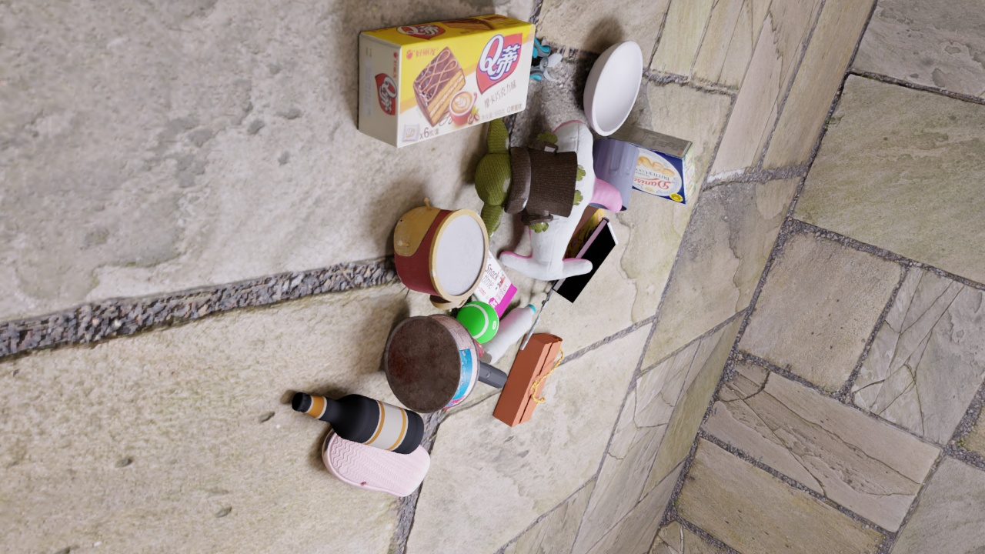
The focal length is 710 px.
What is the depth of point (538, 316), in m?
1.252
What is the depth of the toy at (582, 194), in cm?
109.6
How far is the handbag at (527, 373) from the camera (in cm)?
135.0
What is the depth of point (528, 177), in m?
0.927
